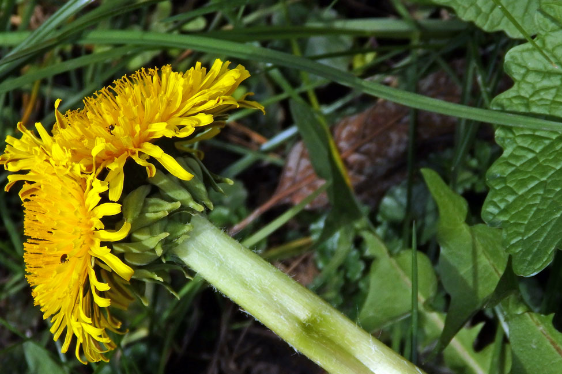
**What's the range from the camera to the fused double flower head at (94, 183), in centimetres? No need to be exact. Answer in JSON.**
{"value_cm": 11}

